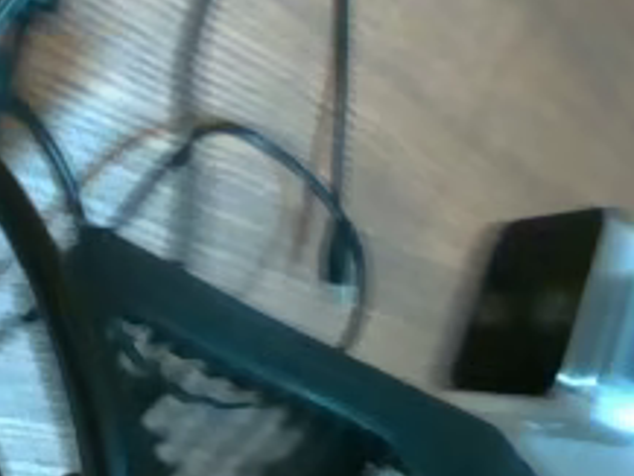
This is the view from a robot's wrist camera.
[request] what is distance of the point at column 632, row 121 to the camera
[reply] About 475 millimeters.
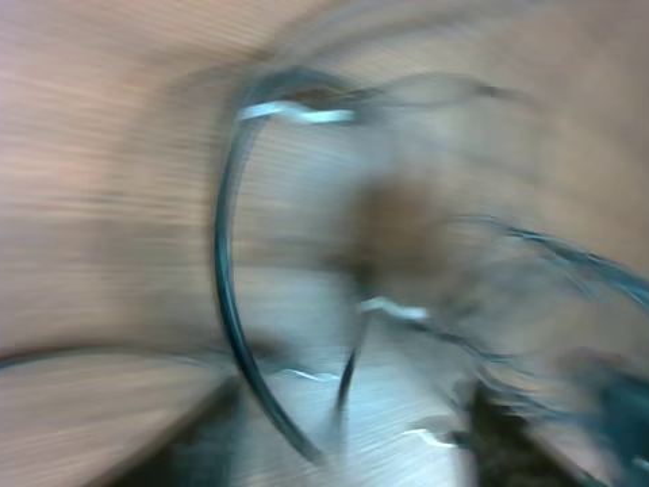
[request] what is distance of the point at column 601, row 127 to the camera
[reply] About 348 millimeters.
